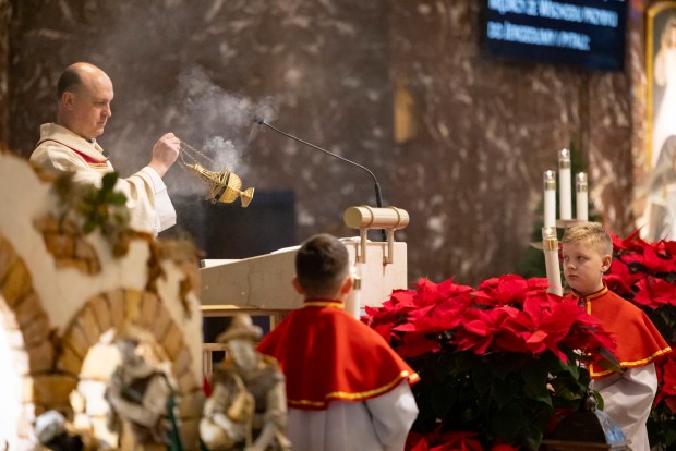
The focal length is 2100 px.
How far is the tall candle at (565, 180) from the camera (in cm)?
913.4
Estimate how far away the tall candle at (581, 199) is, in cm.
924.2
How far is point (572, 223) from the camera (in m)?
9.077
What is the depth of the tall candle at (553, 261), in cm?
735.0
